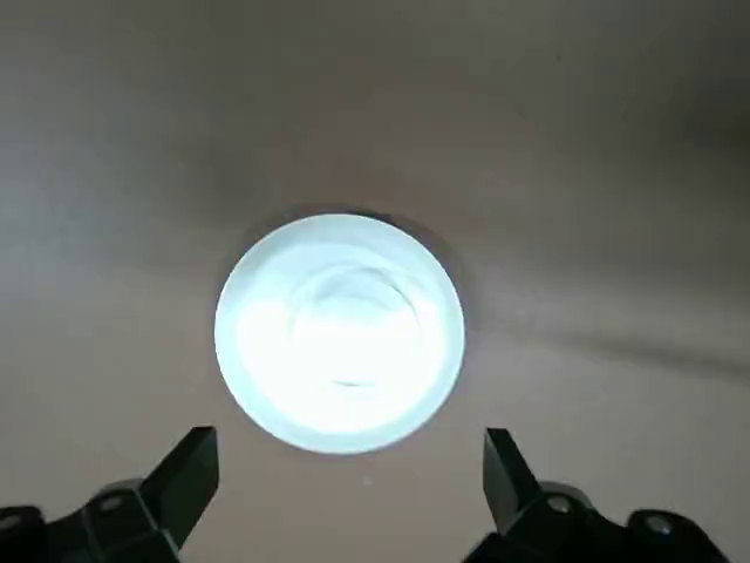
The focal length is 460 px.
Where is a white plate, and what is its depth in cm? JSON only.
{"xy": [340, 327], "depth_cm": 35.2}
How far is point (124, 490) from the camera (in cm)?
10.2
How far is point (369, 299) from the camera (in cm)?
34.8
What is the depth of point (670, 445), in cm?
37.9
